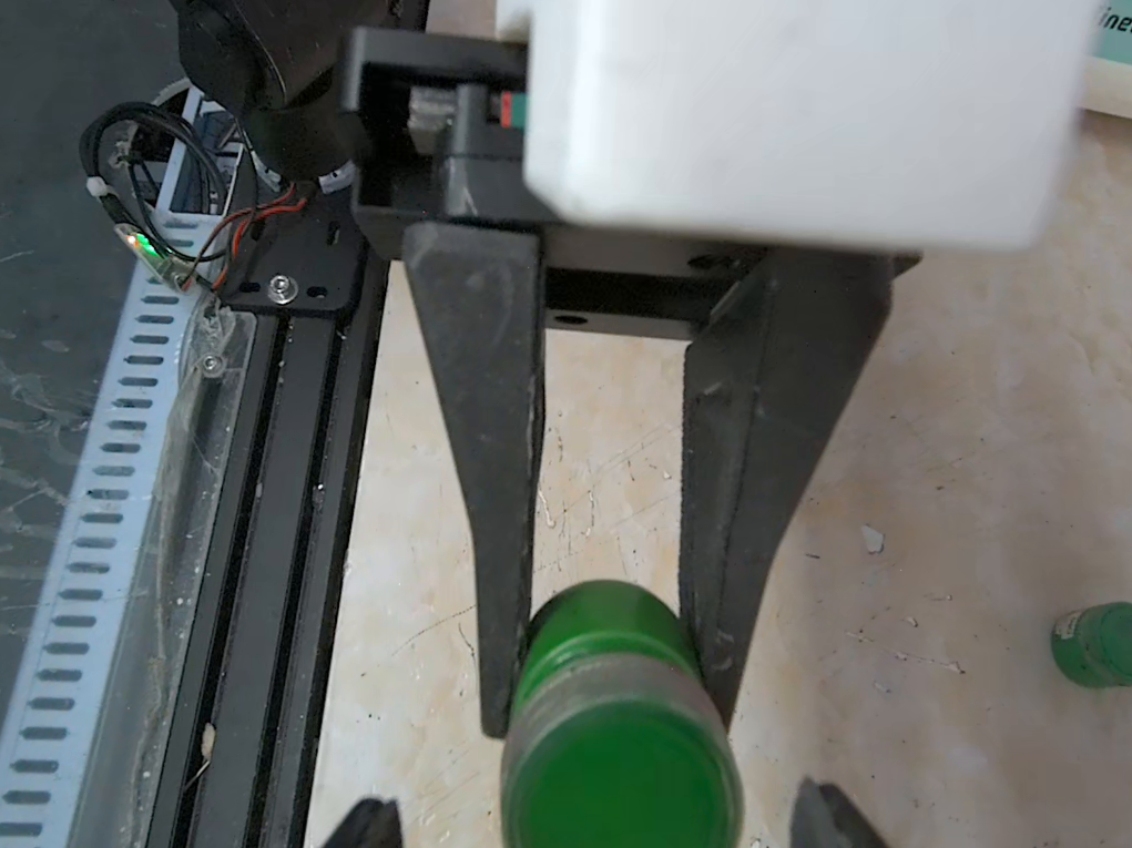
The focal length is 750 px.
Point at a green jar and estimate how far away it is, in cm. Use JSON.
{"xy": [623, 800], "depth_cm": 10.2}
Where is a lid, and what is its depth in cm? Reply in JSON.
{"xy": [1125, 643], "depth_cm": 33.2}
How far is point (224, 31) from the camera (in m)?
0.312
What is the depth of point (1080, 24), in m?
0.041
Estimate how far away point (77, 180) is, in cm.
42.2
